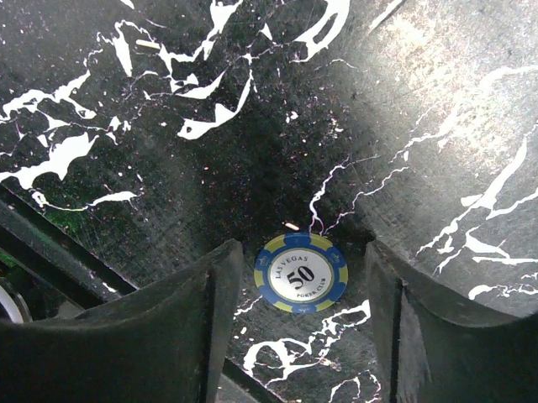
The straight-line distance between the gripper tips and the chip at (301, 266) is 0.9 centimetres.
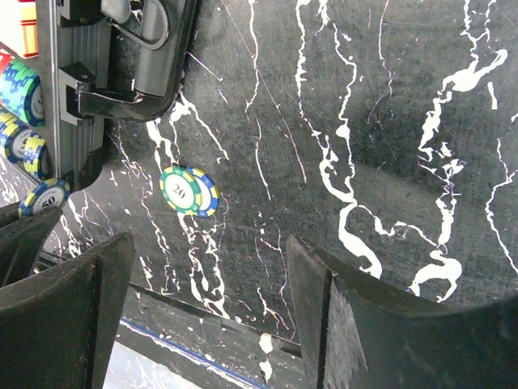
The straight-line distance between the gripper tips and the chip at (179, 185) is 12.1 centimetres.
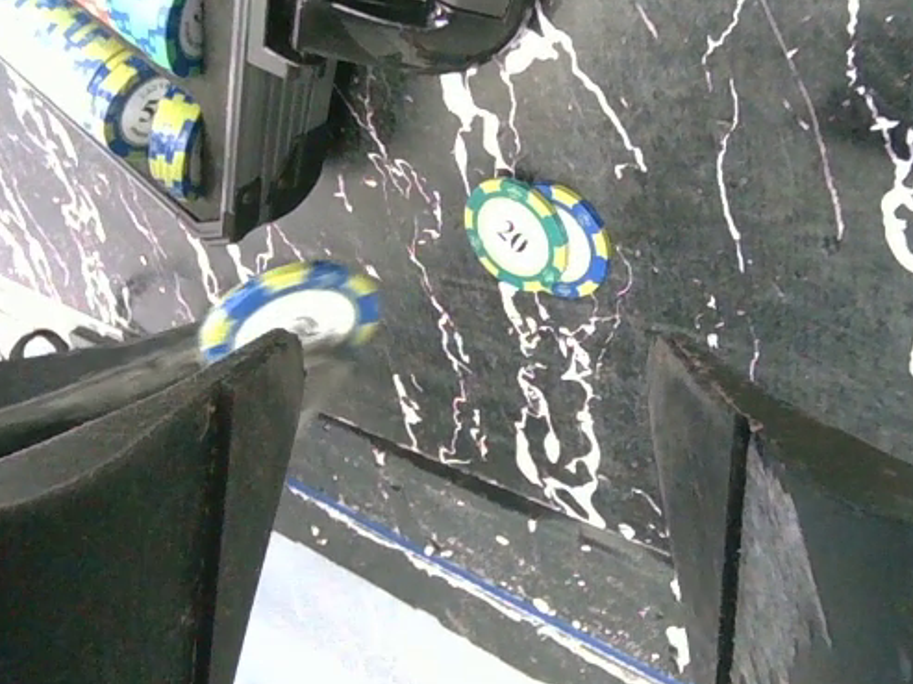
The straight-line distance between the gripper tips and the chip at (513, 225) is 11.1 centimetres.
